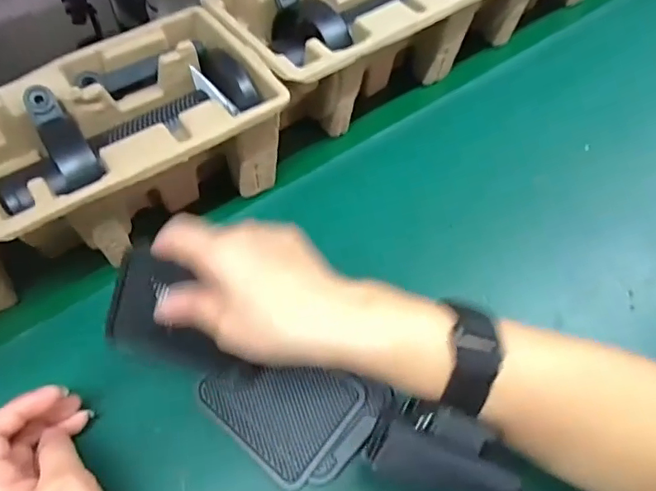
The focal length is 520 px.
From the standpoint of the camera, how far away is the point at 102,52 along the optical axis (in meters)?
0.40

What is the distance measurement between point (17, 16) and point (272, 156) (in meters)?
0.29

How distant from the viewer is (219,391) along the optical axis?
35.4cm

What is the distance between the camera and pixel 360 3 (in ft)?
1.66

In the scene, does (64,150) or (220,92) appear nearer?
(64,150)

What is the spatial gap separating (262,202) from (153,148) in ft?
0.43

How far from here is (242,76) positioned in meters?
0.39

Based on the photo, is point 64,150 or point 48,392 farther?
point 64,150

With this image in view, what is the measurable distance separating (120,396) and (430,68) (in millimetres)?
417

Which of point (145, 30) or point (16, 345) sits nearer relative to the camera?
point (16, 345)

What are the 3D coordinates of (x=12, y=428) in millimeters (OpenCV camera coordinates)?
(-182, 106, 287)

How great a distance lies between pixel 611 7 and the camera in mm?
636

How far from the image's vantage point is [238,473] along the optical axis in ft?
1.09

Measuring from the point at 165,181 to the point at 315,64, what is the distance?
0.495ft

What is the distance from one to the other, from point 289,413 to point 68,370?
16.5 cm

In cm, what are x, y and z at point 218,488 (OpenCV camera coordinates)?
(-7.0, 15.4, 32.6)

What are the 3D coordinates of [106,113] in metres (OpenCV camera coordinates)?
(-0.176, -0.105, 0.392)

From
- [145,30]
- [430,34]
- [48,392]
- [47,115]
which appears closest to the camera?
[48,392]

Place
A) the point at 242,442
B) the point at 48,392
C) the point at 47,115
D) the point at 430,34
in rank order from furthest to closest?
the point at 430,34 → the point at 47,115 → the point at 242,442 → the point at 48,392

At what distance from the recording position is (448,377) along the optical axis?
262 millimetres

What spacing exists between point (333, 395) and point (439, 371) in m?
0.10

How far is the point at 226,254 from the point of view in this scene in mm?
277

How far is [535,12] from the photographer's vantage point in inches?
24.63
